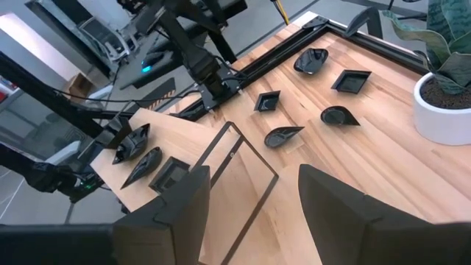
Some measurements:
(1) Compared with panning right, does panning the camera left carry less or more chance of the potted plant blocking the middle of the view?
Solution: less
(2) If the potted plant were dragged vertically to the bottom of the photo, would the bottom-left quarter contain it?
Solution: no
